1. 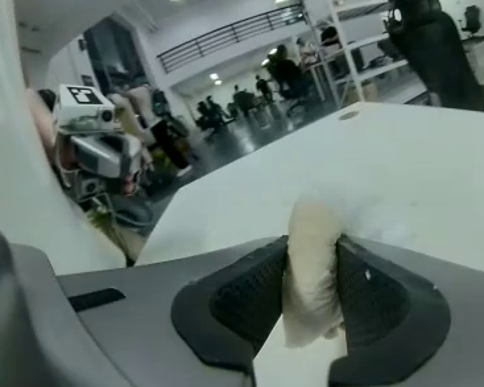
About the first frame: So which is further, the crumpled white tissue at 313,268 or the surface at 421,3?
The surface at 421,3.
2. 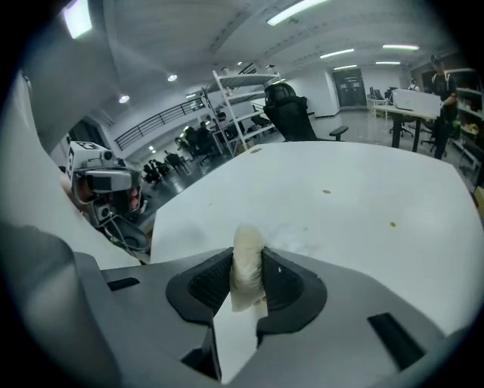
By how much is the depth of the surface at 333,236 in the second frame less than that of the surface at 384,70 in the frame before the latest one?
140.6 cm.
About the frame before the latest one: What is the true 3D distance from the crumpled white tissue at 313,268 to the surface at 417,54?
About 97.5 cm.
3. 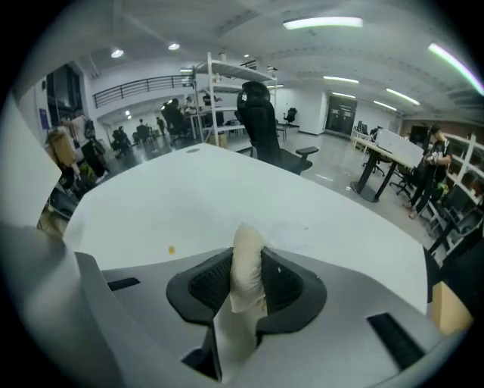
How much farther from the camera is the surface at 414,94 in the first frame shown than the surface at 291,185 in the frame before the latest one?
140.6 cm.
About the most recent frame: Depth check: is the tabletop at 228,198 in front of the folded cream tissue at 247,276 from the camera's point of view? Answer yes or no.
No.
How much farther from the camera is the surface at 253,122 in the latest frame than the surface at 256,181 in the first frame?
37.0 cm.
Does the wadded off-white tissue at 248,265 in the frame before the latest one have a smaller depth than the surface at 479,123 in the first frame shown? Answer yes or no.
Yes.
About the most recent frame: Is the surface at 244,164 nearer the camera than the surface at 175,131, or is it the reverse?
The surface at 244,164.
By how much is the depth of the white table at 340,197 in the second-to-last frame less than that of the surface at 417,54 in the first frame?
32.1 cm.
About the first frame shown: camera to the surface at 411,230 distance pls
About 13.0 cm.
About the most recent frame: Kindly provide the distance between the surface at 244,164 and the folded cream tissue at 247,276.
About 25.6 cm.
